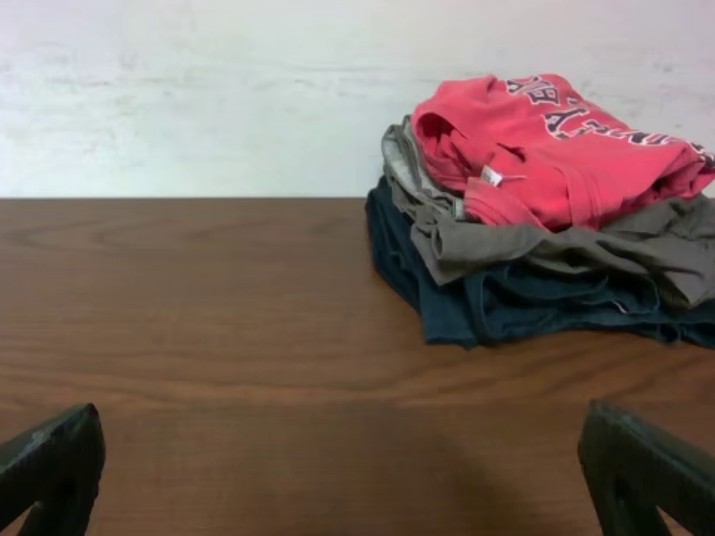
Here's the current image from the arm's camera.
What's the 3D distance the white wall at column 134, row 90 to point column 286, row 26?
A: 370 millimeters
B: 95 millimeters
C: 188 millimeters
=> C
Tell me the distance from the camera to the white wall at column 134, row 90.
A: 771 millimeters
B: 537 millimeters
=> B
Depth to point column 580, row 249, please.
A: 156 millimeters
B: 327 millimeters
=> B
So how much further back is point column 286, row 26 than point column 685, row 511, then?
A: 921 millimeters
B: 444 millimeters
=> B
depth of point column 592, row 252
A: 219 millimeters
B: 326 millimeters
C: 147 millimeters
=> B
I want the one farther from the camera, point column 350, row 374 or point column 596, row 93.
A: point column 350, row 374
B: point column 596, row 93
=> B
